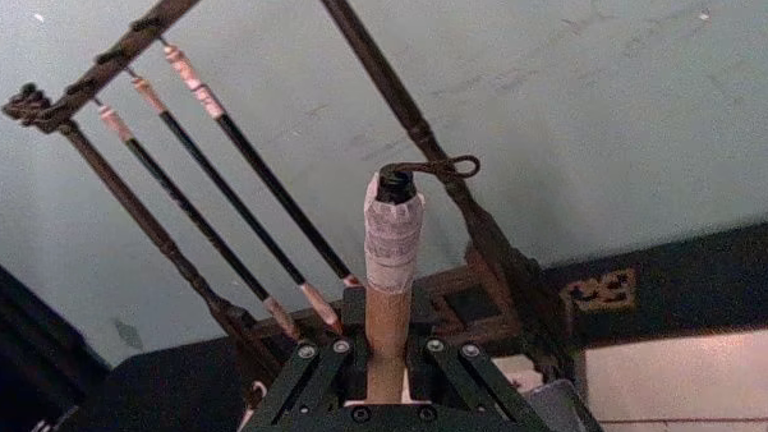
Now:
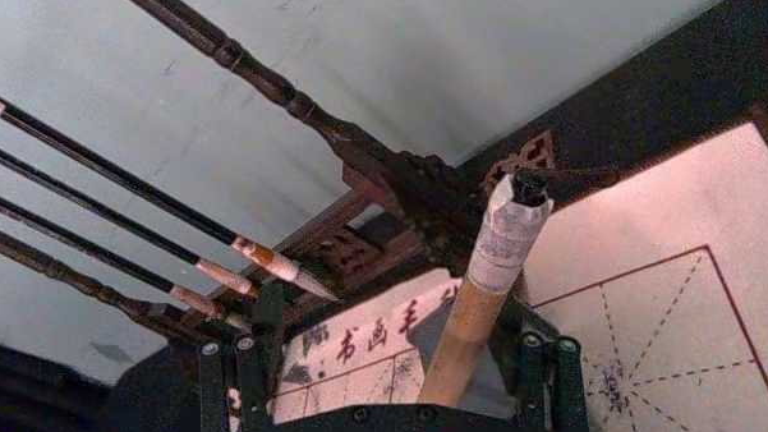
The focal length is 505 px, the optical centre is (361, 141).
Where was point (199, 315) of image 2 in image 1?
[276, 329]
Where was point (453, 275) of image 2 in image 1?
[535, 368]
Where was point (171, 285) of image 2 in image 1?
[267, 295]
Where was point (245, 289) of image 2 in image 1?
[332, 320]
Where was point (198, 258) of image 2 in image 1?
[304, 281]
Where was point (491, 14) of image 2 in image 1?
[612, 155]
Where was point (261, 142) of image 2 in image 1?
[365, 194]
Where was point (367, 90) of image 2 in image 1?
[478, 181]
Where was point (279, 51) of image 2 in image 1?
hidden
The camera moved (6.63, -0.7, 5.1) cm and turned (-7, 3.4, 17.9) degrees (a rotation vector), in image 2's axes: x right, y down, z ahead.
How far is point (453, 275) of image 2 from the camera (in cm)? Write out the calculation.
In image 1: (535, 368)
Lens distortion: small
With the camera's turn undone = (535, 368) rotated by (7, -3.4, -17.9) degrees = (545, 239)
Shift in x = 545 − 453 = 92 px
Pixels from centre = 545 − 361 = 184 px
Depth = (focal length × move right − pixels from centre × move ahead) / shift = (505 × 6.63 − 184 × 5.1) / 92 = (3348.15 − 938.4) / 92 = 2409.75 / 92 = 26.2 cm
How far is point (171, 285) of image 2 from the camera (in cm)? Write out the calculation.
In image 1: (267, 295)
Lens distortion: small
With the camera's turn undone = (267, 295) rotated by (7, -3.4, -17.9) degrees = (281, 257)
Shift in x = 281 − 171 = 110 px
Pixels from centre = 281 − 361 = -80 px
Depth = (focal length × move right − pixels from centre × move ahead) / shift = (505 × 6.63 − (-80) × 5.1) / 110 = (3348.15 − (-408)) / 110 = 3756.15 / 110 = 34.1 cm
